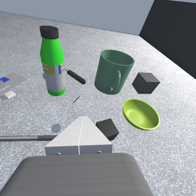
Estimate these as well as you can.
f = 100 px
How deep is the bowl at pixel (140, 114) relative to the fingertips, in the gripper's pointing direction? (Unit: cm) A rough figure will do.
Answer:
It's 7 centimetres.
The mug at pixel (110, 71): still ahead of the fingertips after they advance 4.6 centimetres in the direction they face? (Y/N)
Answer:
Y
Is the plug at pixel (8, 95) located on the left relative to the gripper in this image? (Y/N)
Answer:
Y
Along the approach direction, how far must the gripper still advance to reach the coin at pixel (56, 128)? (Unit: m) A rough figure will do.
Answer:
About 0.02 metres, forward only.
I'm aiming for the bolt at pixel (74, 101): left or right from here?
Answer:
From what I can see, left.
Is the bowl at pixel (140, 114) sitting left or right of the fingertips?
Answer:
Right, that's it.
